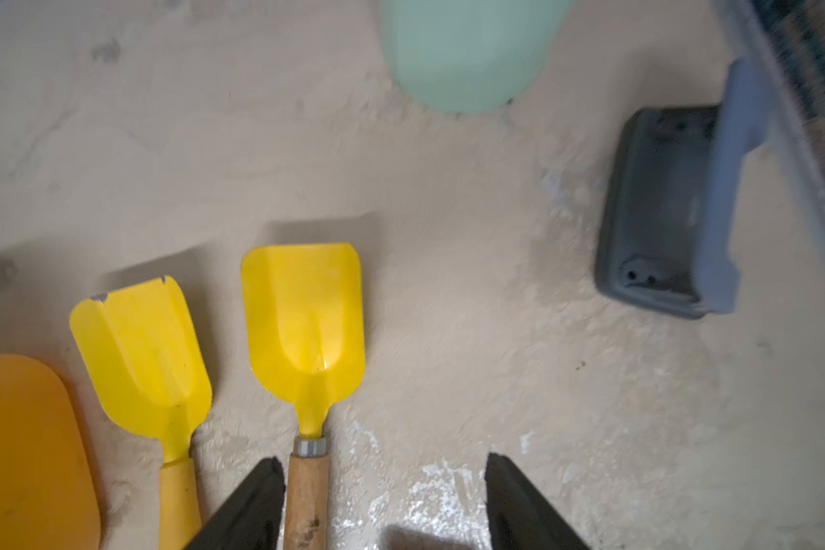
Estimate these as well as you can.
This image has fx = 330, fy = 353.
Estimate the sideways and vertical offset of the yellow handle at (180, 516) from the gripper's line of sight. left 117 millimeters, down 105 millimeters
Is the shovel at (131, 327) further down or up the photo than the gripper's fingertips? up
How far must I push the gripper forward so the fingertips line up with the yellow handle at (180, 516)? 52 millimeters
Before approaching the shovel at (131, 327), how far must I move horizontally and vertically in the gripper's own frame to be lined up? left 155 millimeters, down 21 millimeters
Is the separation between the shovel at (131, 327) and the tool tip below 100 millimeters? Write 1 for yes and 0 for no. 0
